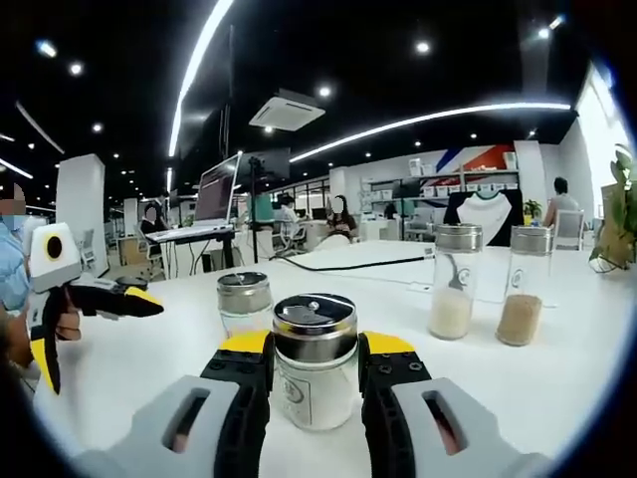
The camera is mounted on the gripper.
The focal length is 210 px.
Input: How far does the point at (142, 223) lie from the point of view of this shot? [feet]
Output: That's 8.2 feet.
Input: How far does the point at (313, 165) lie from the point of view of this shot? [feet]
Output: That's 18.0 feet.
Input: How far does the point at (423, 77) lie from the point of view of this shot? [feet]
Output: That's 6.9 feet.
Input: How far does the point at (160, 129) lie from the point of view of this shot? [feet]
Output: That's 8.8 feet.
Input: How far does the point at (380, 141) lie from the point of view of this shot? [feet]
Output: That's 15.8 feet.
Input: How far does the point at (331, 281) lie from the point of view of this shot? [feet]
Output: That's 1.4 feet.
Input: Estimate the camera's range to the point at (157, 256). [feet]
Output: 8.8 feet or so.
Input: Tell me how far it is between the point at (423, 77) and the point at (380, 141). [feet]
Output: It's about 8.9 feet.
